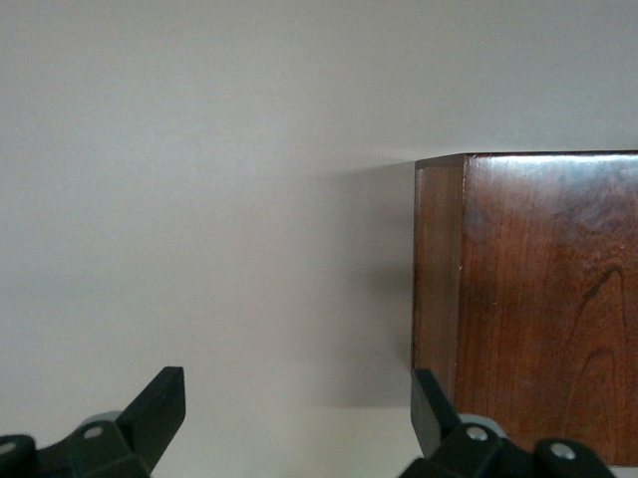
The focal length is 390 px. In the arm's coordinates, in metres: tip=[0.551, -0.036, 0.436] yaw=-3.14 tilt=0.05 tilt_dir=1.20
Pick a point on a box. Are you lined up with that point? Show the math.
Box: pixel (538, 299)
Spot straight below the gripper: (320, 245)
Offset right in the image ~ 0.228 m
Offset up in the image ~ -0.029 m
Image right, in the arm's axes = (cos(yaw), sin(yaw)) = (cos(-3.14), sin(-3.14)) = (-1.000, -0.002)
Image up, in the arm's axes = (-sin(yaw), cos(yaw)) = (0.002, -1.000)
Move = offset right * image right + offset up * image up = 0.228 * (-1.000, -0.002) + (-0.029) * (0.002, -1.000) = (-0.228, 0.029) m
Goal = tip + move = (0.551, -0.036) + (-0.228, 0.029) = (0.323, -0.007) m
Length of the move = sqrt((-0.228)**2 + 0.029**2) = 0.230 m
Lined up (within 0.02 m)? 0.230 >= 0.02, so no
